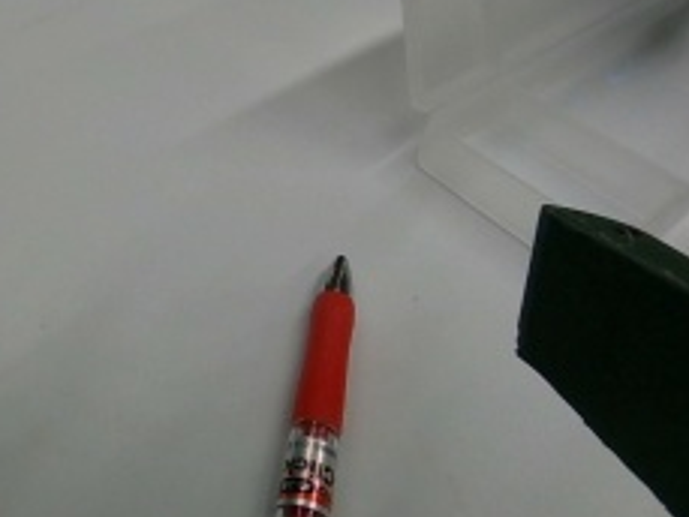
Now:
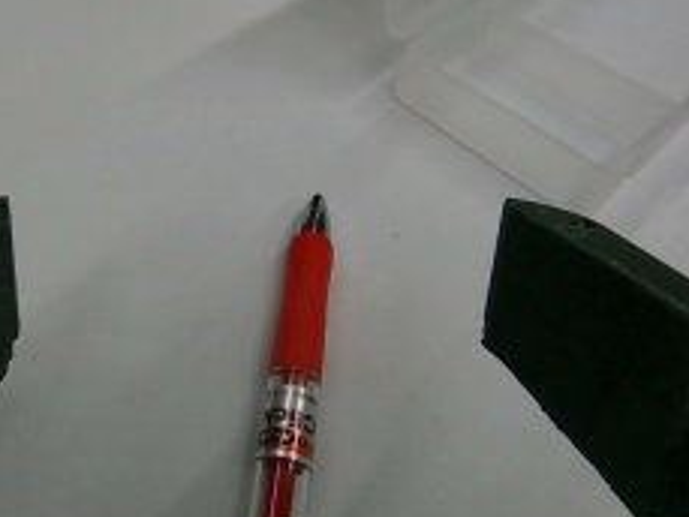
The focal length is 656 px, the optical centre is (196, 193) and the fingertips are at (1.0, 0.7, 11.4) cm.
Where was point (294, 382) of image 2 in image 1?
[315, 435]
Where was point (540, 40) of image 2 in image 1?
[557, 117]
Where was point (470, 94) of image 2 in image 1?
[489, 166]
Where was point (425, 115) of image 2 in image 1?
[446, 185]
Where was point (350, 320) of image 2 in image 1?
[370, 379]
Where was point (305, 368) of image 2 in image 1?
[326, 421]
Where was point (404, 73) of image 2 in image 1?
[426, 144]
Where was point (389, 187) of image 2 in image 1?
[409, 253]
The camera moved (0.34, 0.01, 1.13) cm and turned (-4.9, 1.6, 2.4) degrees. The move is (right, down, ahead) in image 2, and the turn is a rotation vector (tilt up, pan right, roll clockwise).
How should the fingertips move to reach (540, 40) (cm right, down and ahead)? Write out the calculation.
Match in image 1: (557, 117)
Lens distortion: small
Without the rotation = (557, 117) rotated by (4.9, -1.6, -2.4) degrees = (534, 46)
Disparity in x = 534 - 540 = -6 px, too small to triangulate
Depth ~ 24.1 cm
Right of the camera ~ 12.8 cm
Down from the camera ~ -5.7 cm
From the fingertips = (right, down, depth) - fingertips = (12.8, -5.7, 24.1) - (1.0, 0.7, 11.4) = (11.8, -6.4, 12.7) cm
Is that point where the fingertips would close? no
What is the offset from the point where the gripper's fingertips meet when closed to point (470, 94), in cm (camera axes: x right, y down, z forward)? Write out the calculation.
Match in image 1: (489, 166)
Lens distortion: small
Without the rotation = (489, 166) rotated by (4.9, -1.6, -2.4) degrees = (467, 98)
Disparity in y = 98 - 94 = 4 px, too small to triangulate
Depth ~ 19.8 cm
Right of the camera = (x - centre x) * depth / focal length = (470 - 196) * 19.8 / 656 = 8.3 cm
Down from the camera = (y - centre y) * depth / focal length = (94 - 193) * 19.8 / 656 = -3.0 cm
From the fingertips = (right, down, depth) - fingertips = (8.3, -3.0, 19.8) - (1.0, 0.7, 11.4) = (7.3, -3.7, 8.4) cm
Is that point where the fingertips would close? no
